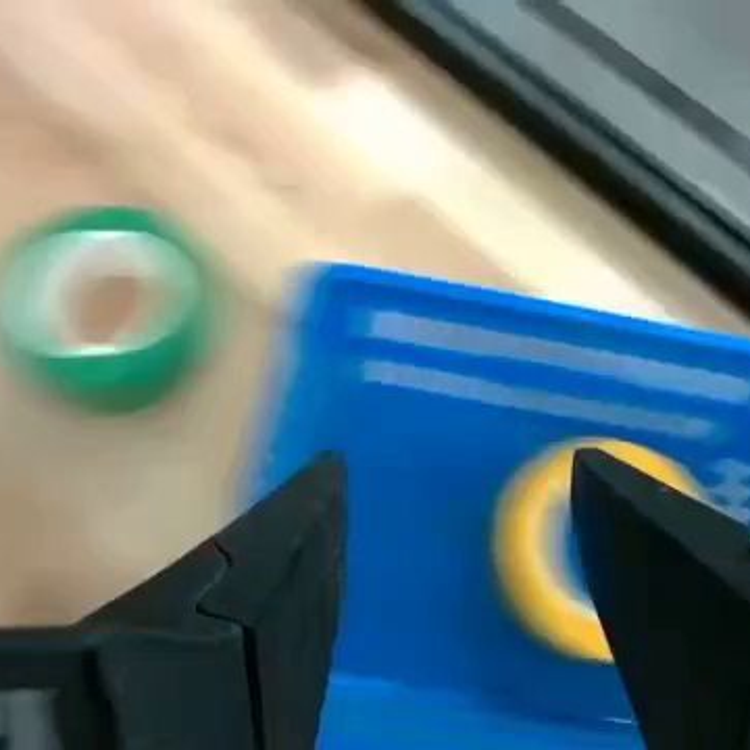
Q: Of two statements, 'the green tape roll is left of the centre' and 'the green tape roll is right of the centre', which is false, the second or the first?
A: the second
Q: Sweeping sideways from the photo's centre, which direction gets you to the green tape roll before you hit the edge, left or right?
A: left
